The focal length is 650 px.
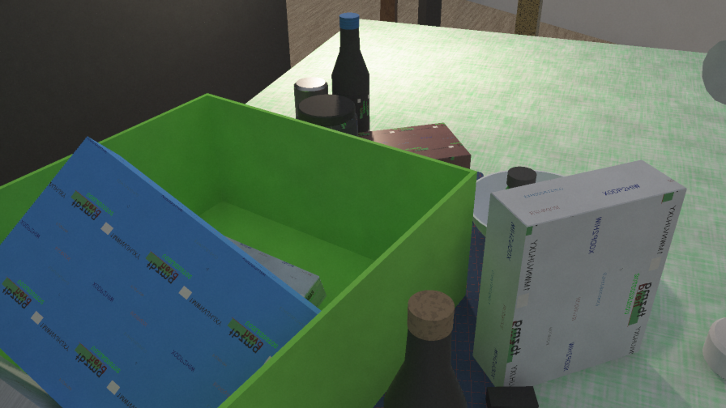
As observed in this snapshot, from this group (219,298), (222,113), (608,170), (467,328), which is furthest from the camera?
(222,113)

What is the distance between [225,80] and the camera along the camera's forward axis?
1.602 meters

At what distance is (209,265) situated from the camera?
0.545 m

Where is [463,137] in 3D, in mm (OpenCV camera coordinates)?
(177, -117, 1150)

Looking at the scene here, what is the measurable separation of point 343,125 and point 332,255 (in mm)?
186

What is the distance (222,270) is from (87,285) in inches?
4.78

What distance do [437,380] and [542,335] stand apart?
0.225 meters

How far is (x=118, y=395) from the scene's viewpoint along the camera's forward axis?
53.2cm

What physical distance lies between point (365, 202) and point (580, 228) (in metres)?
0.299

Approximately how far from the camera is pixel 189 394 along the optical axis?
52.2cm

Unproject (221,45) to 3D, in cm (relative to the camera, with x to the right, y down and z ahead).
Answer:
(-33.6, -37.7, 155.7)

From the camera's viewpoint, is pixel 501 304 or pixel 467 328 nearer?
pixel 501 304

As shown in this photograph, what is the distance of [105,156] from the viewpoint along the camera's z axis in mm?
586

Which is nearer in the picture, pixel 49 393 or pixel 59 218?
pixel 49 393

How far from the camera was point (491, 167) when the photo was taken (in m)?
1.057

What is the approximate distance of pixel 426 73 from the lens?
1.415 metres

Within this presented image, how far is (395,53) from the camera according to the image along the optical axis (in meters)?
1.523
